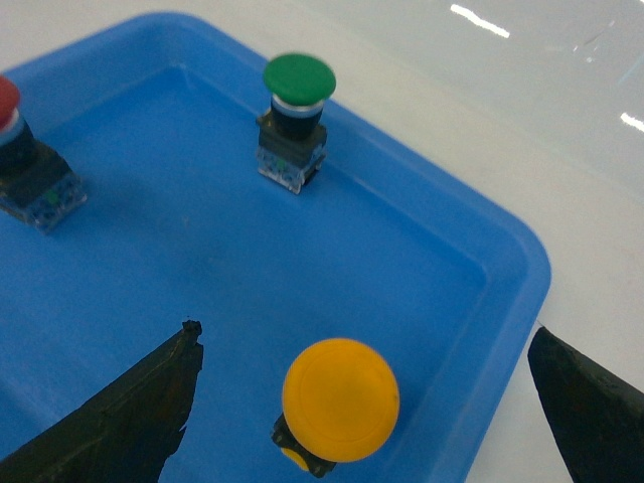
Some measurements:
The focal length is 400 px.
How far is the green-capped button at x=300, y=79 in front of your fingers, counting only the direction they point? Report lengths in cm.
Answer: 15.1 centimeters
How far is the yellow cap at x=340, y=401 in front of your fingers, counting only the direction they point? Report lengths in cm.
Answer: 1.0 centimeters
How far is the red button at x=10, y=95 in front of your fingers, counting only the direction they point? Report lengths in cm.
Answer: 10.6 centimeters
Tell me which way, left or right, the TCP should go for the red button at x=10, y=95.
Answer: left
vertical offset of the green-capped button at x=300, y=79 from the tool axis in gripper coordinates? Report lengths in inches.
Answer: up: 1.7 inches
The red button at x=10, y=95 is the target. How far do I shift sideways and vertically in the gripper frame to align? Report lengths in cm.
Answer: left: 15.0 centimeters, up: 4.3 centimeters
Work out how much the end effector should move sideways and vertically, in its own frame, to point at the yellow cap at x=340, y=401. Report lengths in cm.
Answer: left: 0.5 centimeters, down: 3.5 centimeters
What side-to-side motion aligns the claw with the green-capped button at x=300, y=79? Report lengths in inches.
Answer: left: 1.0 inches
